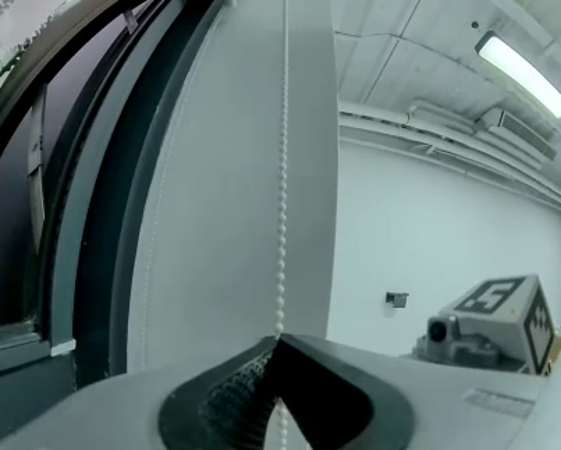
[request] I want the one farther from the camera, point 134,176 or point 241,70.
[reply] point 241,70
[request] Is it the case that point 244,301 lies farther from the camera than point 414,142? True or false?
[reply] false
[request] Work out how far point 340,262 is from the camera's viewpoint. A rough figure will do.
[reply] ~163 cm
[request] Guess how far point 344,63 is from the lens. A rough figure will do.
[reply] ~137 cm
[request] Point 241,70 is how far from point 344,63? A rough figure will do.
[reply] ~157 cm
[request] distance point 340,262 and point 254,119
A rough figure will do.
[reply] ~152 cm
